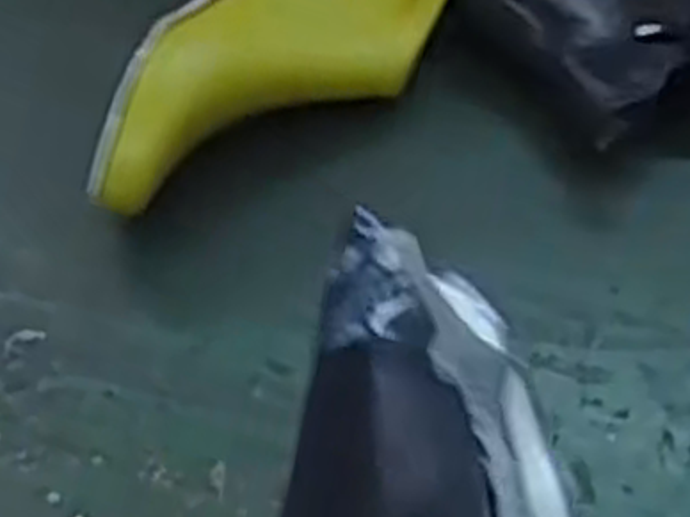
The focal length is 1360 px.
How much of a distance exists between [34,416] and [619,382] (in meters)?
0.258

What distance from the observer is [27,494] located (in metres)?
0.568

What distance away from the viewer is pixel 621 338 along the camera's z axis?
2.026 ft

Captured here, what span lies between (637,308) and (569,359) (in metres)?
0.046

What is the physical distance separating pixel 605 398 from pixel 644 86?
0.525ft

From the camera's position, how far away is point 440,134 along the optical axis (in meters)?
0.705

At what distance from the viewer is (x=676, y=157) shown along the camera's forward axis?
706mm

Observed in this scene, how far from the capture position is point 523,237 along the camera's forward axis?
0.663m

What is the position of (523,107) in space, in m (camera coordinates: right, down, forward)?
(0.091, -0.076, 0.708)

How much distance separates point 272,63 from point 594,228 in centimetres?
17.5

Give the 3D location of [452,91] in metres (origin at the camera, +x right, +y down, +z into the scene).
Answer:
(0.055, -0.085, 0.713)

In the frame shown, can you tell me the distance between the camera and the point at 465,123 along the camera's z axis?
0.708 m

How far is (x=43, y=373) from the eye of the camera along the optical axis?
614 millimetres

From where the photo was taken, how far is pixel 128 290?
25.53 inches

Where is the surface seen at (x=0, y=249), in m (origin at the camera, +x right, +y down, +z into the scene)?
(-0.170, -0.004, 0.669)

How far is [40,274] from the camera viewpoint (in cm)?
65.6

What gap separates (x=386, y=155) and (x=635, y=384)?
0.180m

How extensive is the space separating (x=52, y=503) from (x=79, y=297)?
0.386ft
